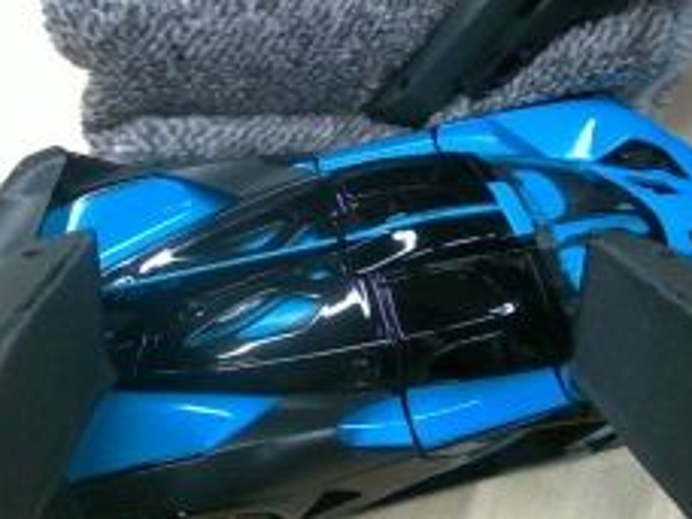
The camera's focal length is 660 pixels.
The estimated depth of the glossy blue-and-black toy car at pixel x=362, y=323 from the camera is 0.09 m.
Of point x=292, y=423 and point x=177, y=156, the more distant from the viewpoint is point x=177, y=156.
Looking at point x=53, y=83 and point x=563, y=210, the camera sits closer to point x=563, y=210.
From the viewpoint of this photo, point x=183, y=147 is 0.13 m away.
Point x=83, y=238 lies at roughly 0.08 m from the camera.
The 3D distance between point x=125, y=92 and the glossy blue-and-black toy car at pixel x=362, y=323 comes to 0.07 m.
The camera's distance to point x=125, y=92 comes out to 0.12 m.
